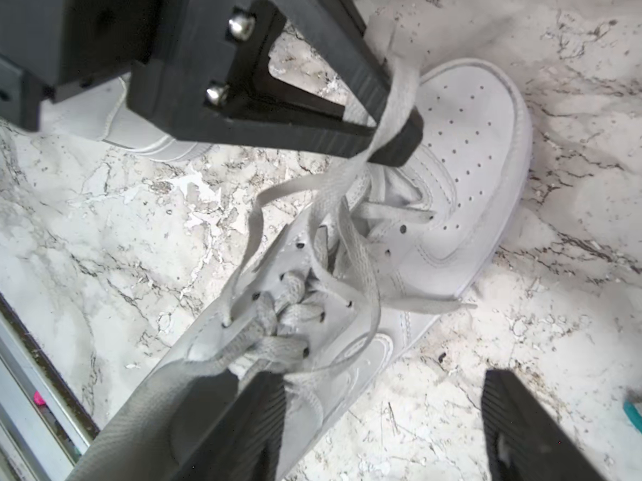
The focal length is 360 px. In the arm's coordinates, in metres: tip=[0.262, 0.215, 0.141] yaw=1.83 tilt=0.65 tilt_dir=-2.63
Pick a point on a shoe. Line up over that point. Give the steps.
Shoe: at (458, 181)
Where the gripper would land: (408, 329)
Offset right in the image ~ 0.026 m
Offset up in the image ~ 0.067 m
Image right, in the arm's axes = (cos(yaw), sin(yaw)) = (cos(1.83), sin(1.83)) = (-0.256, 0.967)
Image up, in the arm's axes = (-sin(yaw), cos(yaw)) = (-0.967, -0.256)
Move = offset right * image right + offset up * image up = 0.026 * (-0.256, 0.967) + 0.067 * (-0.967, -0.256) = (-0.071, 0.008) m
Target = tip + move = (0.262, 0.215) + (-0.071, 0.008) = (0.191, 0.223) m
Distance to move = sqrt((-0.071)**2 + 0.008**2) = 0.071 m
Lined up before moving (within 0.02 m)? 0.071 >= 0.02, so no
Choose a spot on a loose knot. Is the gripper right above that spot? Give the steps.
Loose knot: at (279, 310)
Where the gripper would land: (408, 329)
Offset right in the image ~ -0.045 m
Offset up in the image ~ 0.014 m
Image right, in the arm's axes = (cos(yaw), sin(yaw)) = (cos(1.83), sin(1.83)) = (-0.256, 0.967)
Image up, in the arm's axes = (-sin(yaw), cos(yaw)) = (-0.967, -0.256)
Move = offset right * image right + offset up * image up = -0.045 * (-0.256, 0.967) + 0.014 * (-0.967, -0.256) = (-0.002, -0.047) m
Target = tip + move = (0.262, 0.215) + (-0.002, -0.047) = (0.260, 0.168) m
Distance to move = sqrt((-0.002)**2 + (-0.047)**2) = 0.047 m
Lined up (within 0.02 m)? 0.047 >= 0.02, so no
